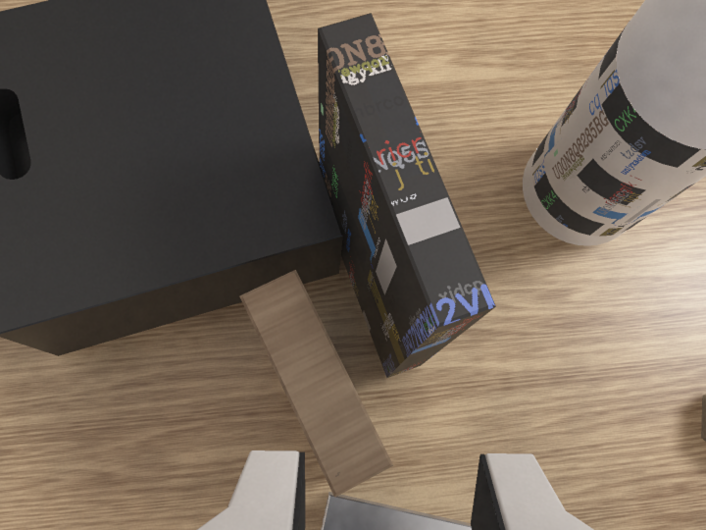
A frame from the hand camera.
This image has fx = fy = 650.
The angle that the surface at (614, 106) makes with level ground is 90°.
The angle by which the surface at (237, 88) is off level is 0°.
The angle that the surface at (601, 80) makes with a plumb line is 0°.
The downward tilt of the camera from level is 75°.
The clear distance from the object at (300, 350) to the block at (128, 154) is 2 centimetres.
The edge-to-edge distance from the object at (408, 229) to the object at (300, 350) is 2 centimetres.
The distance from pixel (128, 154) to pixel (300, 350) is 11 centimetres.
